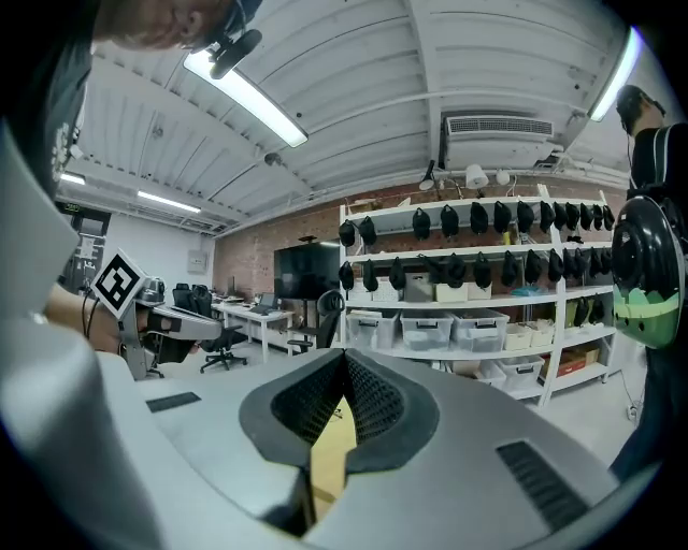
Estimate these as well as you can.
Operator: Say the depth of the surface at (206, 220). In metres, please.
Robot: 3.48 m.
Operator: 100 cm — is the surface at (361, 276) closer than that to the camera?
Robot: no
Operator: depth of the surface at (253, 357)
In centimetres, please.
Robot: 230 cm, roughly.
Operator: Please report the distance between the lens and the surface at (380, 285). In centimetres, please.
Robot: It's roughly 140 cm from the lens.
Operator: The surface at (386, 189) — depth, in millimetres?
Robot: Approximately 2137 mm.
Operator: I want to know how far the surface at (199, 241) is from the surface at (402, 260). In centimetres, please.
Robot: Roughly 579 cm in a straight line.
